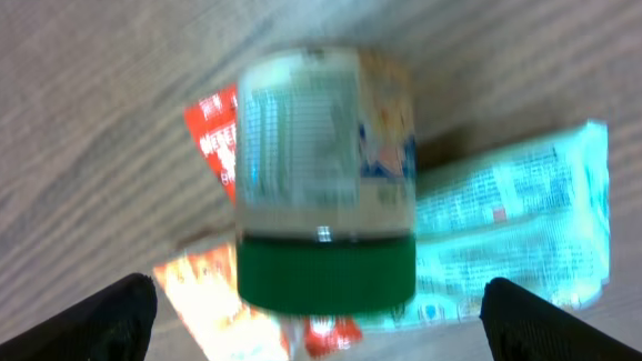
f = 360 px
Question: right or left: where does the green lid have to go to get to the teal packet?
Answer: right

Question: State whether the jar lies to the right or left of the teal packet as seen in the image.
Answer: left

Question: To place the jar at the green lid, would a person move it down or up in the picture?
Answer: down

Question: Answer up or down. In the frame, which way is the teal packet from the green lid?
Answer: up

